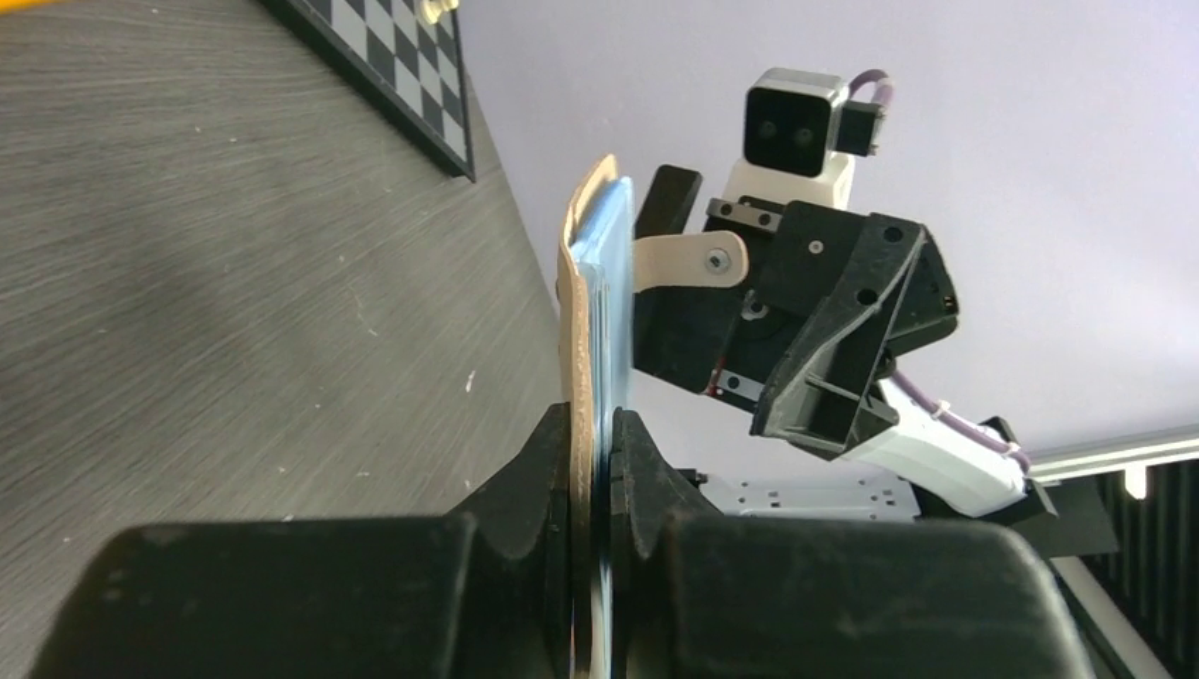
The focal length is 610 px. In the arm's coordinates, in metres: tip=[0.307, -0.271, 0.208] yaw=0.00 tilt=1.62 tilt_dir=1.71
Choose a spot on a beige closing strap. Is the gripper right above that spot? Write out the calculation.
Beige closing strap: at (689, 260)
Spot straight below the gripper: (32, 565)
Error right in the picture ≈ 0.057 m
Error up in the picture ≈ 0.132 m
Picture right, in the arm's axes = (cos(yaw), sin(yaw)) = (cos(0.00), sin(0.00)) = (1.000, 0.000)
Picture up, in the arm's axes = (-sin(yaw), cos(yaw)) = (0.000, 1.000)
Move = error right * picture right + error up * picture up = 0.057 * (1.000, 0.000) + 0.132 * (0.000, 1.000) = (0.057, 0.132) m
Target = tip + move = (0.307, -0.271) + (0.057, 0.132) = (0.364, -0.139) m
Distance to move = sqrt(0.057^2 + 0.132^2) = 0.144 m
Lined up (within 0.02 m)? 0.144 >= 0.02, so no
